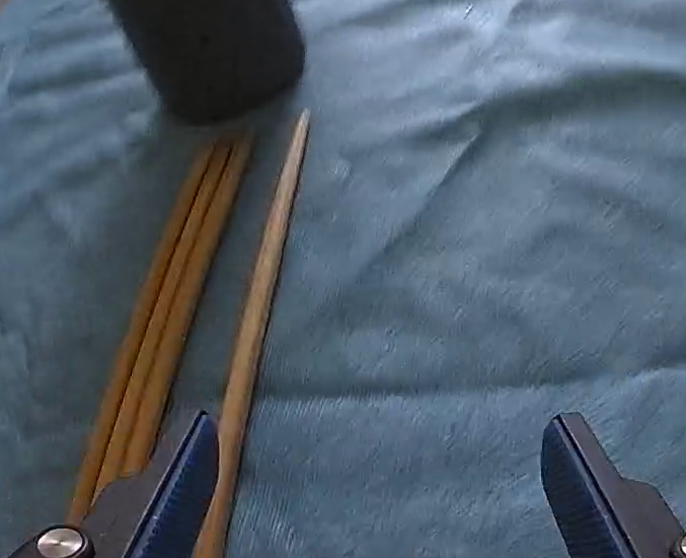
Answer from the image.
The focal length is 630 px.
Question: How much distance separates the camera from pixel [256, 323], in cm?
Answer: 19.1 cm

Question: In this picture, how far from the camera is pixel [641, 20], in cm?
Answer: 23.4 cm

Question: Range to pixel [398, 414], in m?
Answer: 0.165 m

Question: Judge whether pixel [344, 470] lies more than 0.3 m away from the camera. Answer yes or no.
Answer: no

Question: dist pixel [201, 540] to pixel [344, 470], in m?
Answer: 0.044 m

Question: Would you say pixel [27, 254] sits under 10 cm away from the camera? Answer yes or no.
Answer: no

